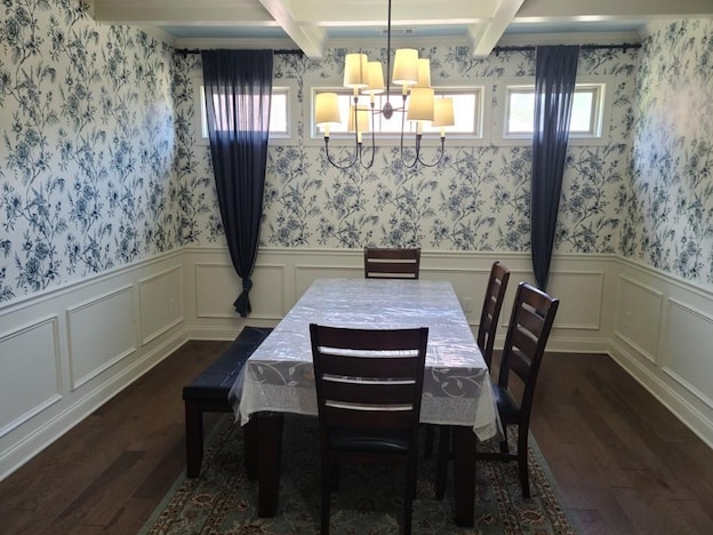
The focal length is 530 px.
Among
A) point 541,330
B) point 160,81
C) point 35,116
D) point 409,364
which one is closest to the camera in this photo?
point 409,364

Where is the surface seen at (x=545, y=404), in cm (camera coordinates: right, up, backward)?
(123, -89, -343)

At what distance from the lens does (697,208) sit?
126 inches

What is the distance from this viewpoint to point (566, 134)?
415 cm

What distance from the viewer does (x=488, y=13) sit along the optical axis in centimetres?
317

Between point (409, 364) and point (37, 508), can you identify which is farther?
point (37, 508)

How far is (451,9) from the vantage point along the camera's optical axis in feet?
10.5

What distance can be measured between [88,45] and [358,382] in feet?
8.71

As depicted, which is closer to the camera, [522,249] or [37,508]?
[37,508]

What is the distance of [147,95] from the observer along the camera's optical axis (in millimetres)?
3913

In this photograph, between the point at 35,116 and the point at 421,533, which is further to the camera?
the point at 35,116

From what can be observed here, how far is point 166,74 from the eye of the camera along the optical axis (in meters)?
4.22

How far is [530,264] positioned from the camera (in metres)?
4.44

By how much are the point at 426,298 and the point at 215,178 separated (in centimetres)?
228

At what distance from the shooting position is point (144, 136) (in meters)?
3.88

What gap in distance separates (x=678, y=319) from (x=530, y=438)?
4.31ft

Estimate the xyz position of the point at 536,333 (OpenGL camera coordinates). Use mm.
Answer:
(773, -282, -2272)

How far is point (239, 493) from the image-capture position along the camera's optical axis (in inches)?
96.1

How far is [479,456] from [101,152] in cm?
282

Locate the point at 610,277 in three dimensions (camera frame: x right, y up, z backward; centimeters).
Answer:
(211, -8, -438)

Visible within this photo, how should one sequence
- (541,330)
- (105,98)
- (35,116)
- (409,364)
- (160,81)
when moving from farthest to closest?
1. (160,81)
2. (105,98)
3. (35,116)
4. (541,330)
5. (409,364)

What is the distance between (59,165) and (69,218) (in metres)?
0.31

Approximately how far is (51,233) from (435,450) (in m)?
2.37
